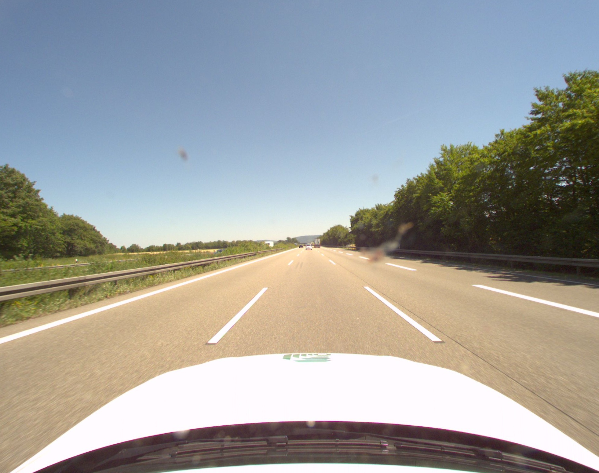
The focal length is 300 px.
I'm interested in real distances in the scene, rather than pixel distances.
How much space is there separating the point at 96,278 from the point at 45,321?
3436mm

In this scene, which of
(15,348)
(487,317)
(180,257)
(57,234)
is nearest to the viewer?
(15,348)

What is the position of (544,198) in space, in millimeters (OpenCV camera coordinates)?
(14634, -2210, 17535)

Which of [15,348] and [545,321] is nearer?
[15,348]

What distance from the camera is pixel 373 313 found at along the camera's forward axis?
20.9 ft

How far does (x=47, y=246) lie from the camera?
72.8 meters

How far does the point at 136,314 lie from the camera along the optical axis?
6.71 meters

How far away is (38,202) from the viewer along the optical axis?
195 ft

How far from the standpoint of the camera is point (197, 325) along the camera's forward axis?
18.7 ft

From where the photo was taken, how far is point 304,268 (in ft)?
60.9

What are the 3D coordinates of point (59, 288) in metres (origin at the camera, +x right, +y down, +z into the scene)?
(-6.39, 1.36, 7.94)

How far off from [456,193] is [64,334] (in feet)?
80.0

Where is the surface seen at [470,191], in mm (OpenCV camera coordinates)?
(12046, -3090, 20714)

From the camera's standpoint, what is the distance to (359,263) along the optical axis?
22412mm

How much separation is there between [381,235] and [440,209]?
2670 centimetres

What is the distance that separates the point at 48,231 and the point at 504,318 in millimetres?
78668

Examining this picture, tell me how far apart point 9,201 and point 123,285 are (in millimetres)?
61774

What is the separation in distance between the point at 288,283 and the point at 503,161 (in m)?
15.2

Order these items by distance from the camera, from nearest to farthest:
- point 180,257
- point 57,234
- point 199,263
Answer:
1. point 180,257
2. point 199,263
3. point 57,234

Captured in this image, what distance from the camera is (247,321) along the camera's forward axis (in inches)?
233

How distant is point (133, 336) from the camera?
5.14 meters

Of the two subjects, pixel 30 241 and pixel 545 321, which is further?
pixel 30 241
